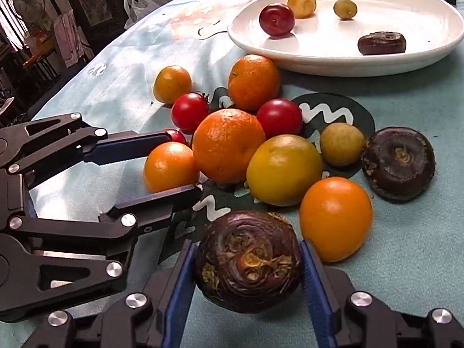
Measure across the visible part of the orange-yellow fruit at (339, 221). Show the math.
Actual size ≈ 3.7 cm
Endpoints: (311, 185), (360, 247)
Apparent size = √((360 - 311)² + (247 - 185)²) = 79 px
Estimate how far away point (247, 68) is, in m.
0.200
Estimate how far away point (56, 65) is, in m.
2.239
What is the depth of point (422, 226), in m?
0.126
